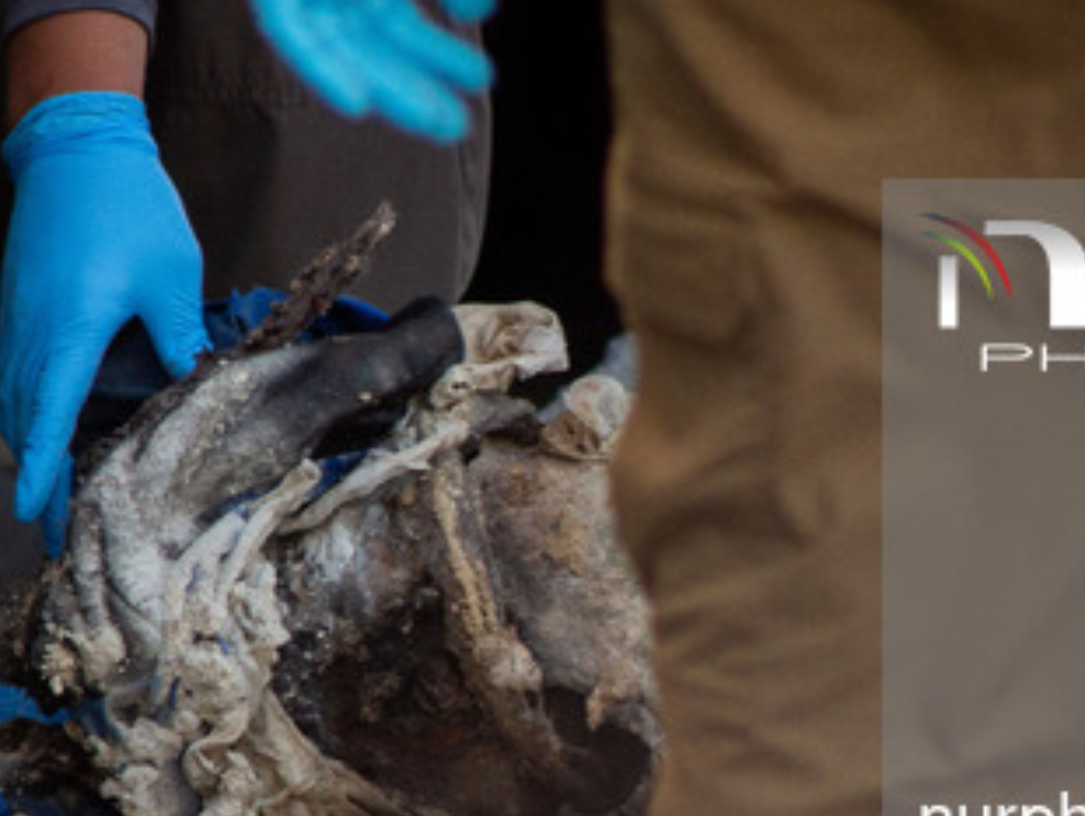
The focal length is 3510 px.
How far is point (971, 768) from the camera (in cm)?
105.3
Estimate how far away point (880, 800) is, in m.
1.045
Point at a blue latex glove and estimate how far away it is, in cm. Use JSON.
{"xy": [82, 278], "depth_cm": 170.7}
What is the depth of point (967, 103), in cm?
103.7
